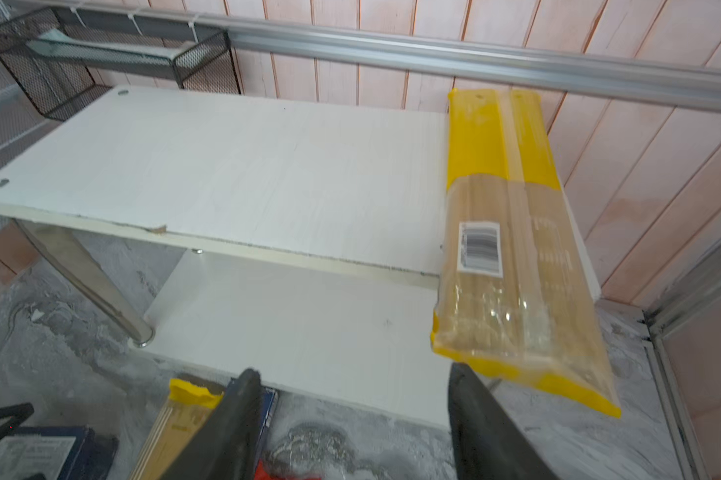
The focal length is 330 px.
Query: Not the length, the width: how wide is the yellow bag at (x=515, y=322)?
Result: approximately 3.4 inches
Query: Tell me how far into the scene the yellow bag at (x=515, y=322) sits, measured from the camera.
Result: approximately 6.6 inches
